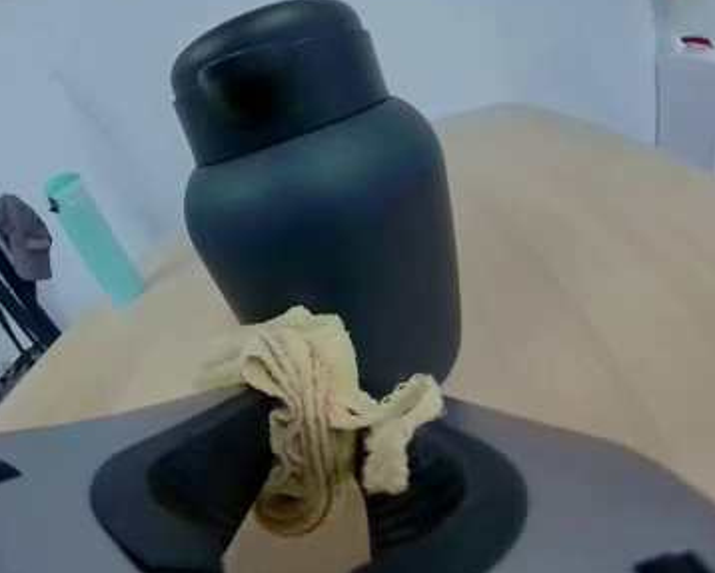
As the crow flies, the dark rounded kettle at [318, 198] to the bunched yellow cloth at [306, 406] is 7 centimeters.
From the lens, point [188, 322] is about 35 centimeters away.
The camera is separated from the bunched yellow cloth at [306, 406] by 10 centimeters.
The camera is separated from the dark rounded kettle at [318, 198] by 10 centimeters.
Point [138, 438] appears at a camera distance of 6 centimeters.
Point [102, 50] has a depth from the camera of 69 centimeters.
